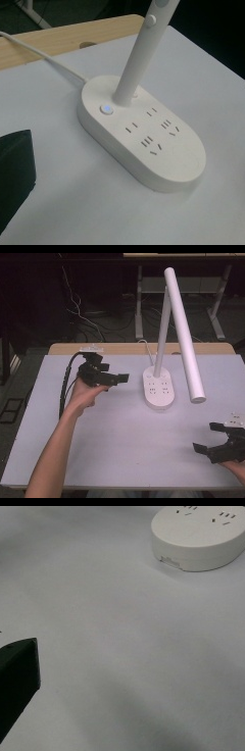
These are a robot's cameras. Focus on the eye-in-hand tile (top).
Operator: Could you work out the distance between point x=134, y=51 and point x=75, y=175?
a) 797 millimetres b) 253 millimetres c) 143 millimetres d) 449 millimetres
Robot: c
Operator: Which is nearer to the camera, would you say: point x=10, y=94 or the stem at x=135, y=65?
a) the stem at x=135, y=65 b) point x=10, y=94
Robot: a
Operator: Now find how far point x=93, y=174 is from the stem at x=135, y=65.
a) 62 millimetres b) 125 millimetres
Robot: b
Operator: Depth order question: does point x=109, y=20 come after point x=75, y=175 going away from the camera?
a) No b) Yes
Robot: b
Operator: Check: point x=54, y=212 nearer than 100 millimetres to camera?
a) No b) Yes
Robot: a
